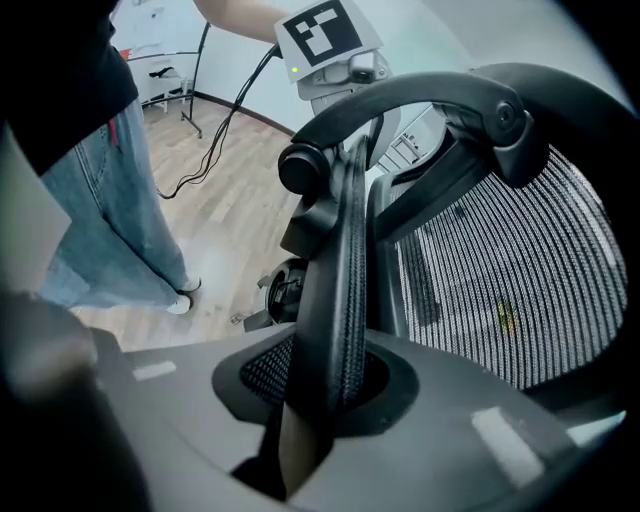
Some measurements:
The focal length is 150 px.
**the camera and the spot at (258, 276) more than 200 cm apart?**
No

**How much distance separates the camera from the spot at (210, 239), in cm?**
89.6 cm or so.

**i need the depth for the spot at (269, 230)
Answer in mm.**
The camera is 1169 mm from the spot at (269, 230).

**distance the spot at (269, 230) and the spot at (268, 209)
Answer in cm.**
About 21.0 cm.

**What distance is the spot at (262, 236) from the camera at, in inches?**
Maybe 44.0 in.

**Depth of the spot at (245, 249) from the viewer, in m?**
Approximately 1.009 m.

